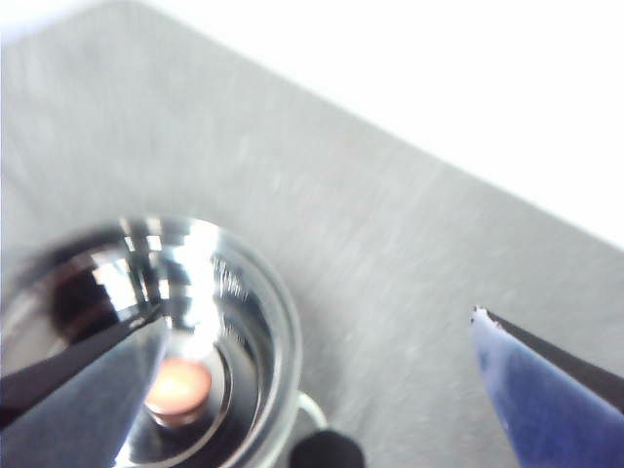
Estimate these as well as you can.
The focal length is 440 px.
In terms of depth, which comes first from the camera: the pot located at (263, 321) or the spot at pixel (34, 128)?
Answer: the pot located at (263, 321)
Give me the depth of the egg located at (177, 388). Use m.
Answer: 0.401 m
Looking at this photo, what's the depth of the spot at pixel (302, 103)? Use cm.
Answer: 70.9 cm
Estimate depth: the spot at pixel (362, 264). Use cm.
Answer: 55.6 cm
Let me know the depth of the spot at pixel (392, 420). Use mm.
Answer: 449 mm
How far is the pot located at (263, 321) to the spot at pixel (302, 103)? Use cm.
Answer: 44.0 cm
